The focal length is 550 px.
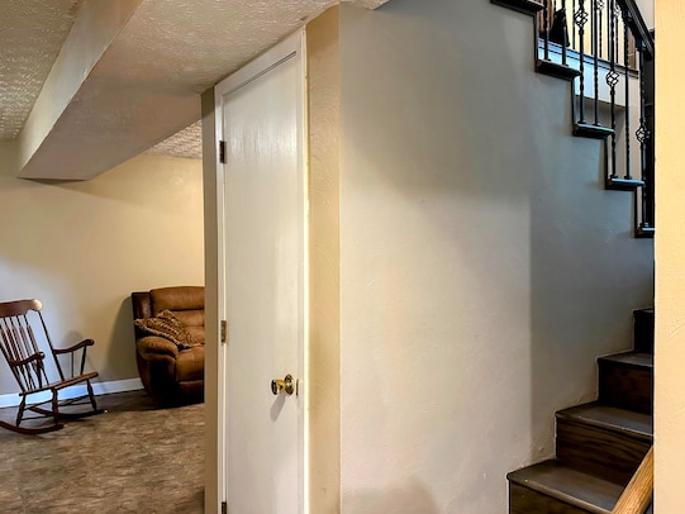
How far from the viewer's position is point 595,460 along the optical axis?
2023 mm

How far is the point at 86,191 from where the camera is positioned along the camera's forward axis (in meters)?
5.55

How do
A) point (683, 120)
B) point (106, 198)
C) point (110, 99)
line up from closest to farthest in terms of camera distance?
point (683, 120), point (110, 99), point (106, 198)

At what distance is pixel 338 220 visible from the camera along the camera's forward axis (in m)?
1.58

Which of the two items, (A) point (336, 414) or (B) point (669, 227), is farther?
(A) point (336, 414)

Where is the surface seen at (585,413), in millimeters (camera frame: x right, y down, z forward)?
(945, 608, 2136)

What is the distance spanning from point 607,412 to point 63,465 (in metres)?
3.34

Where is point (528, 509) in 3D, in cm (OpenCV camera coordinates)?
(65, 88, 193)

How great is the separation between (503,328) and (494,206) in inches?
17.2

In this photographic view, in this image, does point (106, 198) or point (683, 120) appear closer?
point (683, 120)

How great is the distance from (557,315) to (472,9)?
118 centimetres

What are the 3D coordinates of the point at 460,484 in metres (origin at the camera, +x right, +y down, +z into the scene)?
(0.40, 0.76, 1.86)

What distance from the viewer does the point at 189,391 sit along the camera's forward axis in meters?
5.05

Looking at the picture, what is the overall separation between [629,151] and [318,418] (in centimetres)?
210

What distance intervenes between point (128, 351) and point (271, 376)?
4.39 m

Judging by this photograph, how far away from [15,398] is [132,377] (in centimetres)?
104

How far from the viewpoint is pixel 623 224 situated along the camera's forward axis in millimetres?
2421

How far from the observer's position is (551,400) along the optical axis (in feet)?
7.04

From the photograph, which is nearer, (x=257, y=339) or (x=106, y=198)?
(x=257, y=339)

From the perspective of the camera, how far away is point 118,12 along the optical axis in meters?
1.72

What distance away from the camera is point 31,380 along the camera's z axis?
4.78 meters

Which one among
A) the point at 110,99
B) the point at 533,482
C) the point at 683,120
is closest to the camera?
the point at 683,120

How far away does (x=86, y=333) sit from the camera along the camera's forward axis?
559 centimetres
